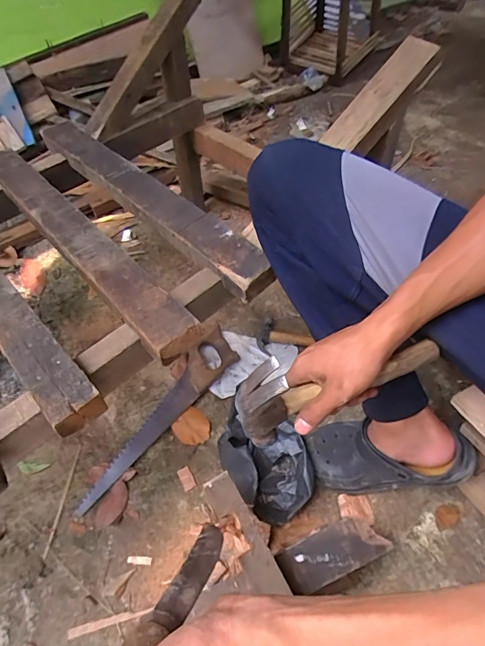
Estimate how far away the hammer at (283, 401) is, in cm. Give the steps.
Edges: (244, 432), (430, 340)
Physical size across the view ≈ 21.4 cm
Size in the image = √((430 - 244)² + (432 - 340)²) = 208 px
Focal length ≈ 420 px
Depth = focal length · physical size / size in the image = 420 · 21.4 / 208 = 43.2 cm
